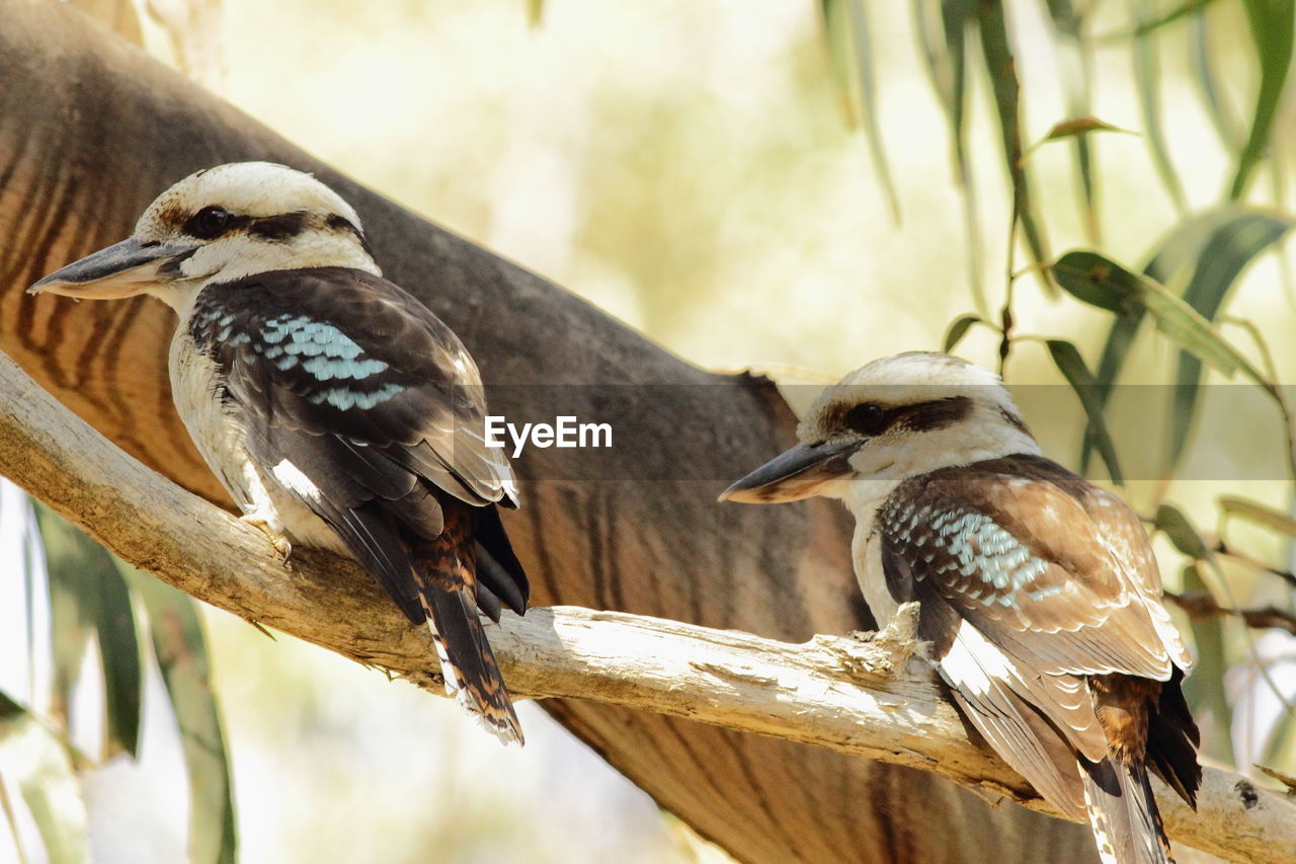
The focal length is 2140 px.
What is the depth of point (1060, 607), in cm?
112.5
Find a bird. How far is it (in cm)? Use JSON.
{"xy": [328, 400], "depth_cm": 106.5}
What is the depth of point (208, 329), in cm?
110.6
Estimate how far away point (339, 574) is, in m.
1.036
